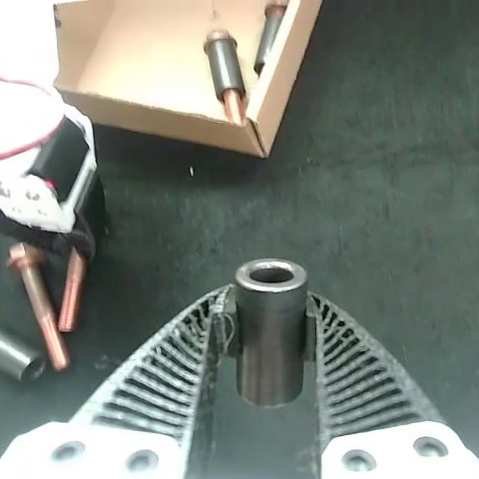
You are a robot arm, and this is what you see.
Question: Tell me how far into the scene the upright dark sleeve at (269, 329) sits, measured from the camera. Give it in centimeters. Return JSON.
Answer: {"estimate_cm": 12.1}

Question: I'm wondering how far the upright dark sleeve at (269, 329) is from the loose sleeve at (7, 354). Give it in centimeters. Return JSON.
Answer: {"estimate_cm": 19.2}

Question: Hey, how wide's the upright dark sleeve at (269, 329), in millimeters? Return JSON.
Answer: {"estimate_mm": 19}

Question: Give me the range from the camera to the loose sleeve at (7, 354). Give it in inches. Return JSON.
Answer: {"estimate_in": 9.6}

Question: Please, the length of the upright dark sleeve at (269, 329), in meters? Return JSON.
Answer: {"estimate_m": 0.042}

